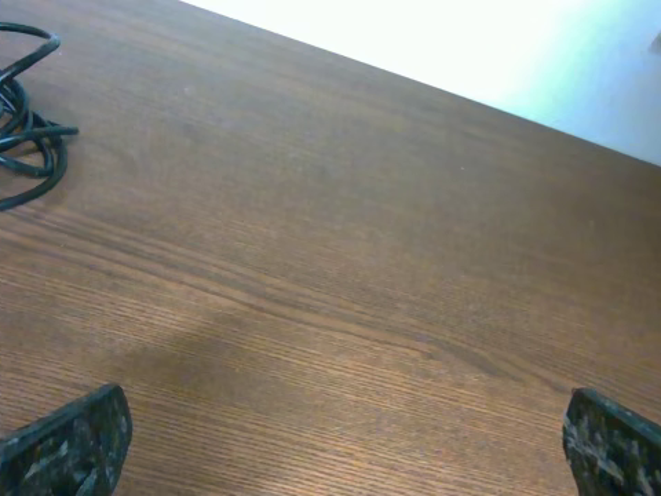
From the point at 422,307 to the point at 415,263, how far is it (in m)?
0.04

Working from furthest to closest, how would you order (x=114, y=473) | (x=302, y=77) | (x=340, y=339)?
(x=302, y=77)
(x=340, y=339)
(x=114, y=473)

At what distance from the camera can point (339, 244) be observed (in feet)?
1.10

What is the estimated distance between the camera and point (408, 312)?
30.7 cm

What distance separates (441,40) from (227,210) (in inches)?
15.32

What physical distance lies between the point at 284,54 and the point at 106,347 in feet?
1.39

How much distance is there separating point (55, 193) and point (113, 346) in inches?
4.99

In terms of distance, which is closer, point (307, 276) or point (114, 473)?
point (114, 473)

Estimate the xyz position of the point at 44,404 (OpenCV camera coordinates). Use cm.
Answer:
(-13.2, 7.2, 21.1)

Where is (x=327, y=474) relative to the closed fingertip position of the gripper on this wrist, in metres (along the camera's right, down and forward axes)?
(-0.006, 0.077, 0.125)

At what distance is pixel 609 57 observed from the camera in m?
0.54

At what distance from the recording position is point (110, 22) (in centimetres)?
48.5

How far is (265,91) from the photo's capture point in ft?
1.53

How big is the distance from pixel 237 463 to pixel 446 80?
53.7 cm

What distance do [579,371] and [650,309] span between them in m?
0.13

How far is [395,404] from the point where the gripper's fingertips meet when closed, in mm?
174

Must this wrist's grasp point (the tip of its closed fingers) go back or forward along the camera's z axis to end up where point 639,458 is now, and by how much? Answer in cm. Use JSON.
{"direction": "back", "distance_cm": 2.6}

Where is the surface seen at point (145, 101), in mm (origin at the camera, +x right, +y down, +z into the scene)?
(-163, -130, 400)

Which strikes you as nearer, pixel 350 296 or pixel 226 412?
pixel 226 412

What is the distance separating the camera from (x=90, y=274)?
0.27 m

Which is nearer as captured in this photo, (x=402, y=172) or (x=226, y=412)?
(x=226, y=412)

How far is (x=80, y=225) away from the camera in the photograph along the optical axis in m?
0.29

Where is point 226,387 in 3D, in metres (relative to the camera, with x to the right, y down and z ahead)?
(-0.055, 0.074, 0.238)

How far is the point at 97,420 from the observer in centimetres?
8.5

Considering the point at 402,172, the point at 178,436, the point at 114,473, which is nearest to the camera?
the point at 114,473

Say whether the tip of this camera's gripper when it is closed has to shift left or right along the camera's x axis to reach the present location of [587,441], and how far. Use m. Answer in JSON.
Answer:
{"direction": "right", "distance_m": 0.046}

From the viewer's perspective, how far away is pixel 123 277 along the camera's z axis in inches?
10.59
